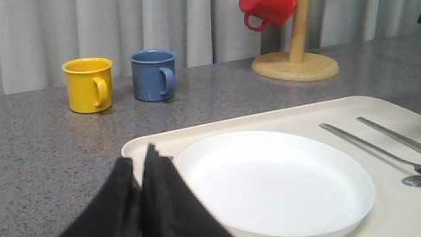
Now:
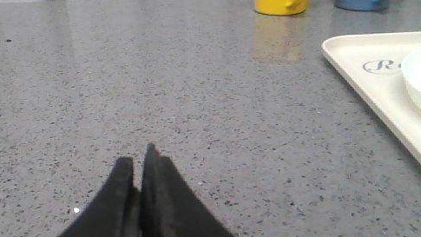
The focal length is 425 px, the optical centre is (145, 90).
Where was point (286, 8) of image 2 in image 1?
[96, 107]
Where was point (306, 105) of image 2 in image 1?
hidden
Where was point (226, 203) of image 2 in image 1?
out of view
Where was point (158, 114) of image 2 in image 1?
out of view
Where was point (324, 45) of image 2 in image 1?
[122, 150]
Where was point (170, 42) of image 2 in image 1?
out of view
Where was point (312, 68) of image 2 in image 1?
hidden
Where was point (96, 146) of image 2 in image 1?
out of view
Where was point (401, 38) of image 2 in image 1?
[178, 134]
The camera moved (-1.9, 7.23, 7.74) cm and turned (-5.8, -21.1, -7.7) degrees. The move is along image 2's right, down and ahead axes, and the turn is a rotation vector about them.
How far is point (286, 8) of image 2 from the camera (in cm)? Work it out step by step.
In image 1: (96, 107)
Lens distortion: small
Without the rotation = (96, 107) rotated by (5.8, 21.1, 7.7) degrees = (256, 67)
Disparity in y = 67 − 8 = 59 px
Pixels from centre = 67 − 90 = -23 px
Depth = (focal length × move down − pixels from centre × move ahead) / disparity = (425 × 7.23 − (-23) × 7.74) / 59 = (3072.75 − (-178.02)) / 59 = 3250.77 / 59 = 55.1 cm
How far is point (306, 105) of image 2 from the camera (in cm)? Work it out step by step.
In image 1: hidden, so can't triangulate
Estimated depth ≈ 32.5 cm
